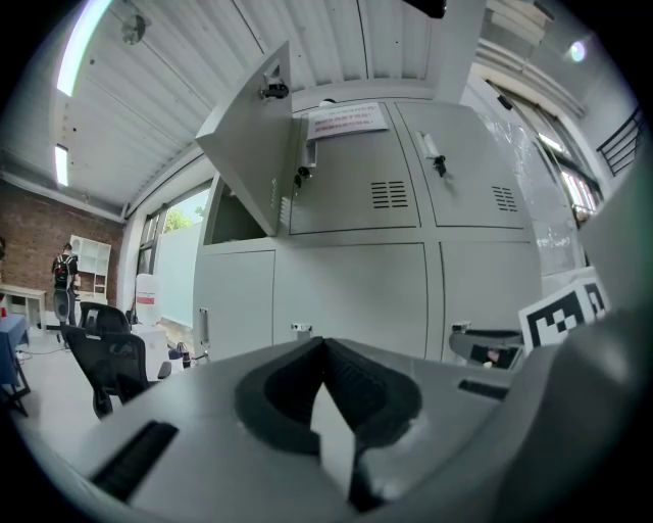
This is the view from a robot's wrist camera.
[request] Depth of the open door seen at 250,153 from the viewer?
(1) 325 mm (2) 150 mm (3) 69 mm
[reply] 2
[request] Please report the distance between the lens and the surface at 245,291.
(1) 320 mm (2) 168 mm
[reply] 1
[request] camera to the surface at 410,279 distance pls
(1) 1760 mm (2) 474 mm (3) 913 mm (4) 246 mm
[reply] 4
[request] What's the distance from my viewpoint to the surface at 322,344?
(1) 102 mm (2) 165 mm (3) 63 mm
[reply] 1
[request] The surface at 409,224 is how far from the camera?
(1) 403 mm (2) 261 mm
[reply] 2
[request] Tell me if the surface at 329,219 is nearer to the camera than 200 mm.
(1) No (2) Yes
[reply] 1
